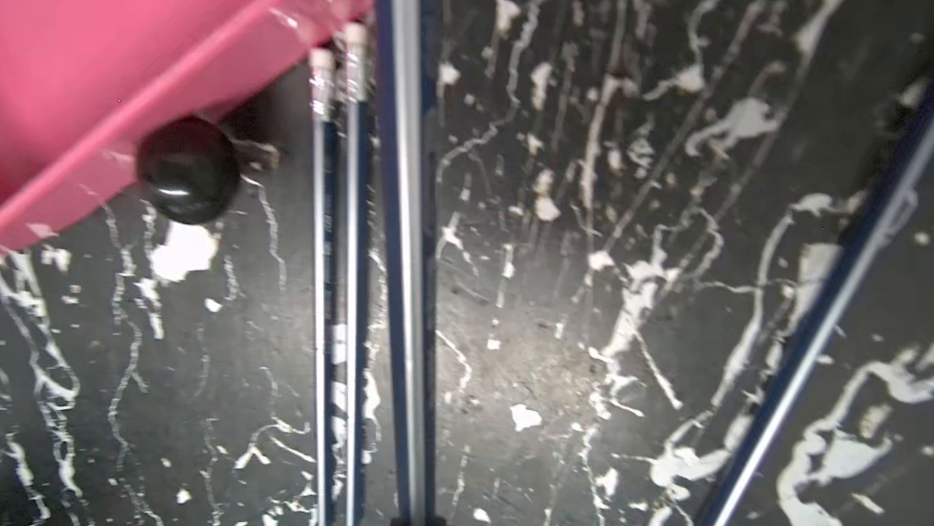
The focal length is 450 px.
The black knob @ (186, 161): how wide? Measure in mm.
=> roughly 28 millimetres
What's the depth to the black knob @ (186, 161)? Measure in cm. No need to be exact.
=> roughly 13 centimetres
